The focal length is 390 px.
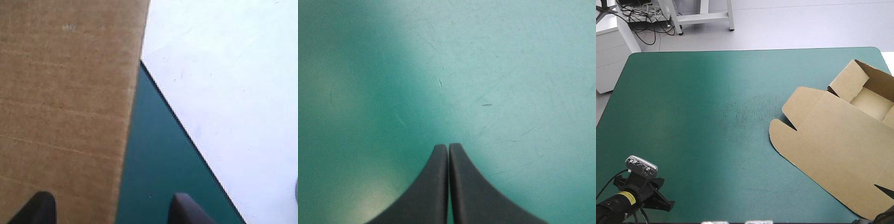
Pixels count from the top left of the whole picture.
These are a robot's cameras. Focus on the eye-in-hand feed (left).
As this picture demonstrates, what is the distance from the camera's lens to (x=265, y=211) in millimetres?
310

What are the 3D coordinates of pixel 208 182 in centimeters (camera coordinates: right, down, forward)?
(4.4, 5.3, 29.5)

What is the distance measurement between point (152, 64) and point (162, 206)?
0.342 ft

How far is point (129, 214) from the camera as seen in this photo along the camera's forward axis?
10.99 inches

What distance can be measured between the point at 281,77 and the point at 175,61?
8.5 centimetres

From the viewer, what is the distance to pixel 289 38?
0.309 metres

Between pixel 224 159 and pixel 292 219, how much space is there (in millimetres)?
74

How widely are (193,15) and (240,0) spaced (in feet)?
0.125

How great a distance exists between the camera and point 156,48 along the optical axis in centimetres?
28.1

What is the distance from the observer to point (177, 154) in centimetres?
28.8

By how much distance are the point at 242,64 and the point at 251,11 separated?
1.54 inches

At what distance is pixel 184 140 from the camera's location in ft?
0.946

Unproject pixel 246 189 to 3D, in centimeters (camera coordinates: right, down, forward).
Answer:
(7.4, 5.9, 30.5)

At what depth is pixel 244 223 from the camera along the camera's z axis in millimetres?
307

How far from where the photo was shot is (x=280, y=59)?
1.009 ft

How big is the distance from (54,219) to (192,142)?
0.193 meters

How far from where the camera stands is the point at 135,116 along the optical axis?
0.276 meters

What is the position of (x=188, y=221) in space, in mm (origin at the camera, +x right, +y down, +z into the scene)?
(10, 28, 100)
